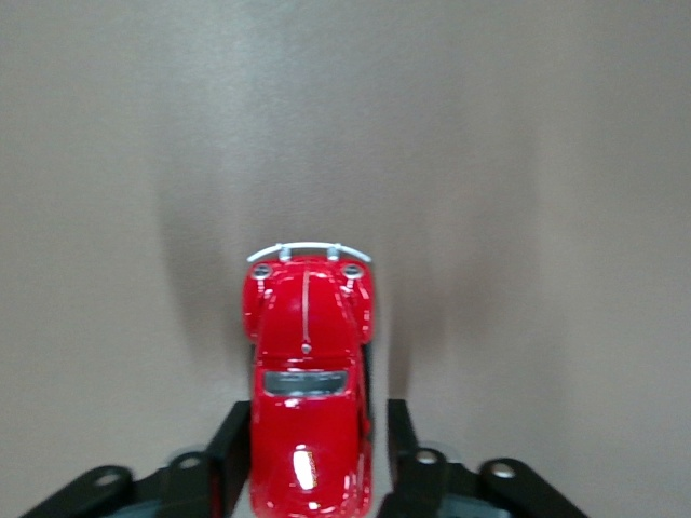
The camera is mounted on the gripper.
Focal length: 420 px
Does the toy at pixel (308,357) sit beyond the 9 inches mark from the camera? No.
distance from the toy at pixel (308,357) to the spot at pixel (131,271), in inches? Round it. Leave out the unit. 3
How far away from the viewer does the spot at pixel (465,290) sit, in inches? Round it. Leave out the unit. 6
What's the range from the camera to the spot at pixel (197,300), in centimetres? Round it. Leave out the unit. 16
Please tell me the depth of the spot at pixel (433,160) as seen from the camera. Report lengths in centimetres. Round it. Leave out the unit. 16
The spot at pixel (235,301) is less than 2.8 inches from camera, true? No.
